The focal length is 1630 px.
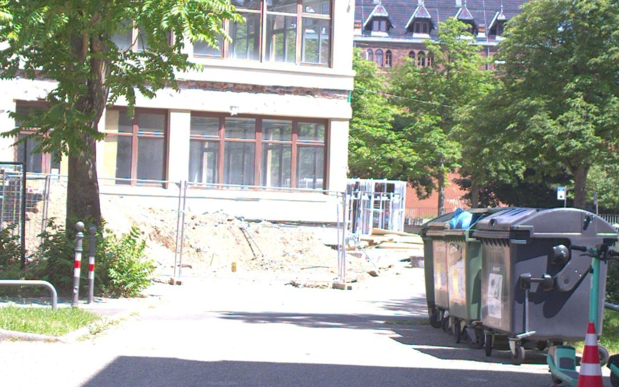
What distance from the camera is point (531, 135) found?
212 feet

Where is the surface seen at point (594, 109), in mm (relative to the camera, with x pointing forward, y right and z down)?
(62334, 10828, -3190)

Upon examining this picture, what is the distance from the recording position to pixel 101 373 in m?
13.0

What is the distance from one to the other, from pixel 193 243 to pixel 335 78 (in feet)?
48.9

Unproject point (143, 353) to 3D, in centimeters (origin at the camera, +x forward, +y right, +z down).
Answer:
(1484, -152, 145)

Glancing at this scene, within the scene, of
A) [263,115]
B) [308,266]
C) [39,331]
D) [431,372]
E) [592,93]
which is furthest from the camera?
[592,93]

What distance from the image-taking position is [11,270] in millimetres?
22629

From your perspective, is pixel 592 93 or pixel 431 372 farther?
pixel 592 93

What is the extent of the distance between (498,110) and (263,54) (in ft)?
35.9

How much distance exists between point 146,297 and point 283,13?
31.5 meters

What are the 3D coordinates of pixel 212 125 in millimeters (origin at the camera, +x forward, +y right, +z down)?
(60362, -3594, -2500)

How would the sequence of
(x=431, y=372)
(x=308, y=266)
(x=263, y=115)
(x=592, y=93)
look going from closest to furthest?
(x=431, y=372) < (x=308, y=266) < (x=263, y=115) < (x=592, y=93)

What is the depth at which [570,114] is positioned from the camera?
65.7m

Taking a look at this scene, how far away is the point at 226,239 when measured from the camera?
136 feet

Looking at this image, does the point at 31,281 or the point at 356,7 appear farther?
the point at 356,7

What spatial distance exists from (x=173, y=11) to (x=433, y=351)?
6747 mm

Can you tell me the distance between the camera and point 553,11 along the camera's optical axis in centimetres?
6233

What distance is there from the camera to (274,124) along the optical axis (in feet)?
177

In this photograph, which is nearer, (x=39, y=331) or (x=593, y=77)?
(x=39, y=331)

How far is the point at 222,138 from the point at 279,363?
39.1 m

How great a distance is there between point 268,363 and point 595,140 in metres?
50.4

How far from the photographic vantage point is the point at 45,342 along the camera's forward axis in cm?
1530

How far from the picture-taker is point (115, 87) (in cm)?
2322
